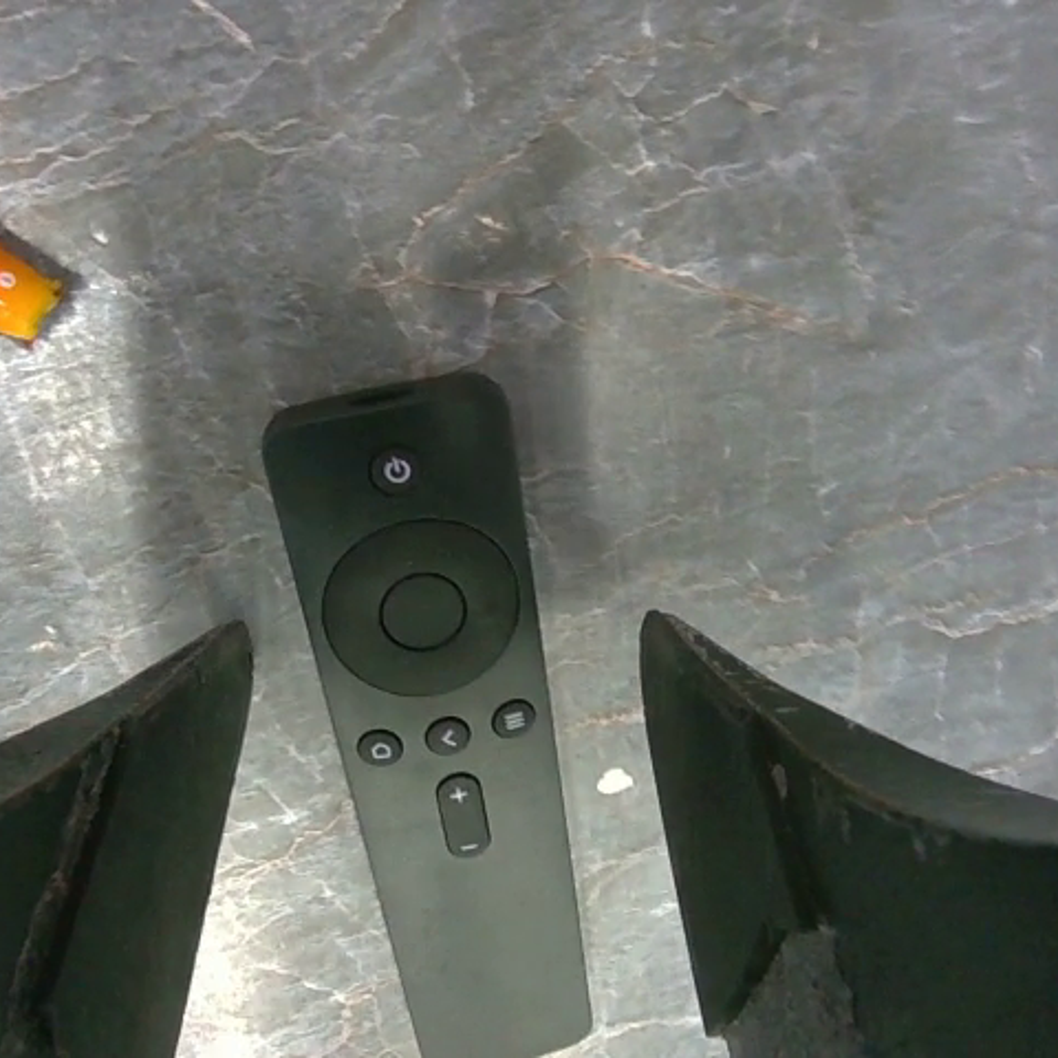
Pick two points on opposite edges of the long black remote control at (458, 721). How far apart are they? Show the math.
True size: about 3.6 cm
Endpoints: (341, 744), (547, 705)
Size in pixels = sqrt((547 - 341)^2 + (744 - 705)^2) = 210 px
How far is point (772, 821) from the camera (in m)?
0.085
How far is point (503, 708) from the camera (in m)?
0.149
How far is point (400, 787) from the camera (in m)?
0.155
